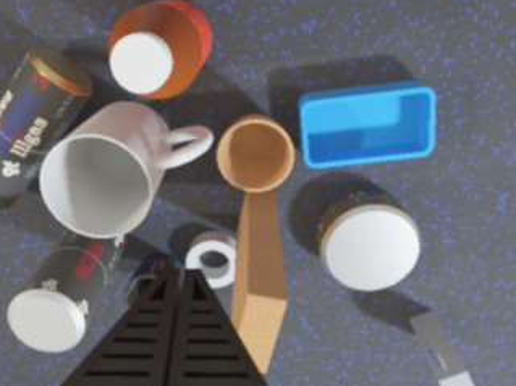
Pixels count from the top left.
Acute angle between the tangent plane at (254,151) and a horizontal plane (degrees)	1
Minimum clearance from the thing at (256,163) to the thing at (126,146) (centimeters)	0.7
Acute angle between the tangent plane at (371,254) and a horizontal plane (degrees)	0
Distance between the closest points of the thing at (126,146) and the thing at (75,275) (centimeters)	3.1
